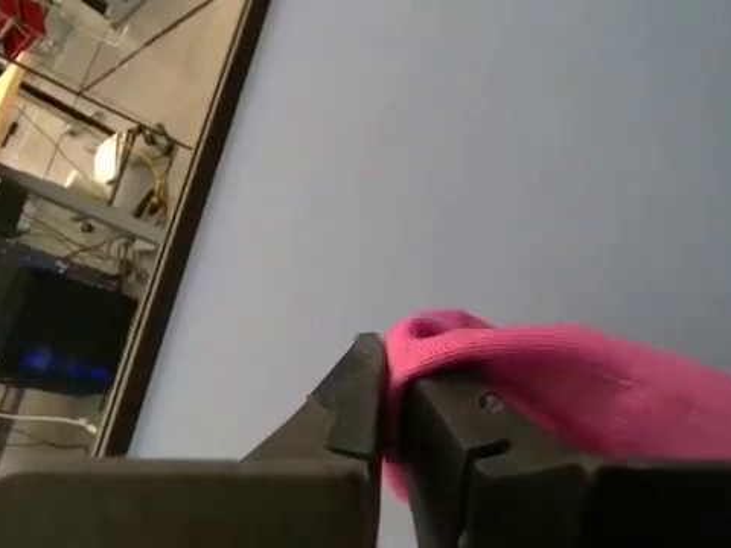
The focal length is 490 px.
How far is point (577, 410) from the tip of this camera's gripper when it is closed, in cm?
4.0

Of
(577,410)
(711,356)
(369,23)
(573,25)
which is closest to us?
(577,410)

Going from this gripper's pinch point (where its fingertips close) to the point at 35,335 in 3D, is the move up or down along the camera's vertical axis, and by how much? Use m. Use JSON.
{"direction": "down", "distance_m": 0.270}

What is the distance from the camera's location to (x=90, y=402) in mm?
2547

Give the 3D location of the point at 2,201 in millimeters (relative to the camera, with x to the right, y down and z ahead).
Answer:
(-1930, -385, 2500)

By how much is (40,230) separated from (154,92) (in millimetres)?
1411

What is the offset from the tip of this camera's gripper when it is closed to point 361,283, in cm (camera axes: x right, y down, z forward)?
(-0.7, -1.5, 17.1)

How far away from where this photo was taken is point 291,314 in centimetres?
30.9

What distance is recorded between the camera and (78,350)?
7.722 feet

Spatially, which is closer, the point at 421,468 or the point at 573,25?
the point at 421,468

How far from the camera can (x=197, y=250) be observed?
414mm

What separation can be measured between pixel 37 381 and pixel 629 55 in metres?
2.676

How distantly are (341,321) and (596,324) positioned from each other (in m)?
0.134

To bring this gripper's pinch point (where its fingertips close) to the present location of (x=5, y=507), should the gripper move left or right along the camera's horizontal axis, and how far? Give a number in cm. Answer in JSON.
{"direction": "left", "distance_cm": 3.0}

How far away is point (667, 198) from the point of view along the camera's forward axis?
0.637 feet

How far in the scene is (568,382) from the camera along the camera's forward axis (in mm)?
97

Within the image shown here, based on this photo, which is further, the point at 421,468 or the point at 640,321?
the point at 640,321

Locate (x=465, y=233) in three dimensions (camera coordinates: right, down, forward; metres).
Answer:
(0.049, -0.020, 0.248)

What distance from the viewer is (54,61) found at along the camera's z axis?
4062mm

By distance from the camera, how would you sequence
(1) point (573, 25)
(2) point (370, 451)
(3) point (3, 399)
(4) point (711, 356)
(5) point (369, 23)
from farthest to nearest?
(3) point (3, 399)
(5) point (369, 23)
(1) point (573, 25)
(4) point (711, 356)
(2) point (370, 451)

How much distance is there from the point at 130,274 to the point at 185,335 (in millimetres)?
2682

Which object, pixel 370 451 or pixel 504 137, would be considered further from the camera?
pixel 504 137

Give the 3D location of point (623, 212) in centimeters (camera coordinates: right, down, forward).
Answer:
(10.3, -2.5, 20.3)

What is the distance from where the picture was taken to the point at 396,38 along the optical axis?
0.338 m

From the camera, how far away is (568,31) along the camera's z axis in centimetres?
25.1

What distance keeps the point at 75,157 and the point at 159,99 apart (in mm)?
725

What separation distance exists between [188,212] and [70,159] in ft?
11.785
